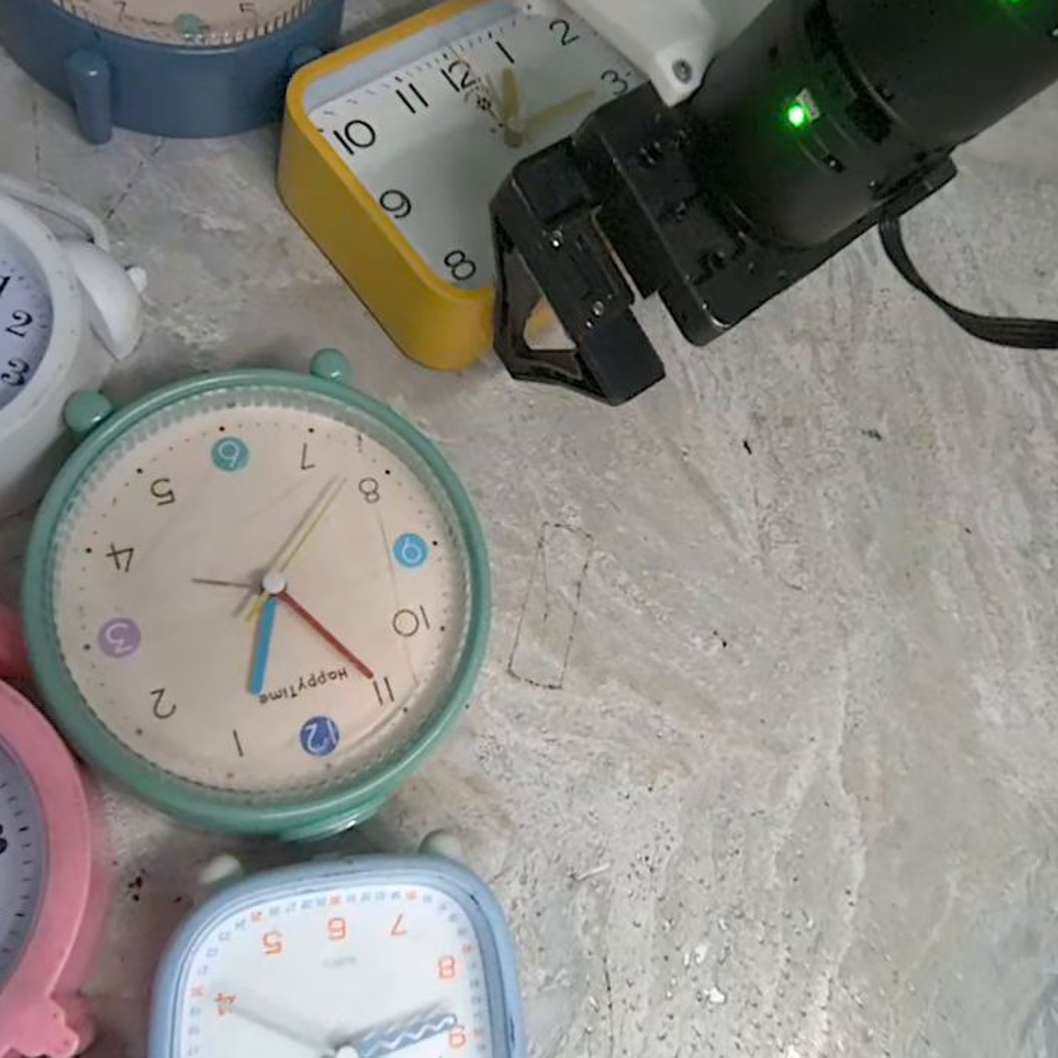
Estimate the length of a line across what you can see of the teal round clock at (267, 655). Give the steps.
Actual size ≈ 12.6 cm
Opposite edges: (217, 374), (301, 837)
Size in pixels = √((301 - 217)² + (837 - 374)²) = 471 px
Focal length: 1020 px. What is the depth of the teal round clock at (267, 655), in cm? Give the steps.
Distance from the camera = focal length · actual size / size in pixels = 1020 · 12.6 / 471 = 27.3 cm
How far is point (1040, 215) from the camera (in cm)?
49.1
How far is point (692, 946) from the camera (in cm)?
32.5
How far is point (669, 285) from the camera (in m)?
0.28
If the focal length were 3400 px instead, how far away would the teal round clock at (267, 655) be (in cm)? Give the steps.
Distance from the camera = focal length · actual size / size in pixels = 3400 · 12.6 / 471 = 91.0 cm
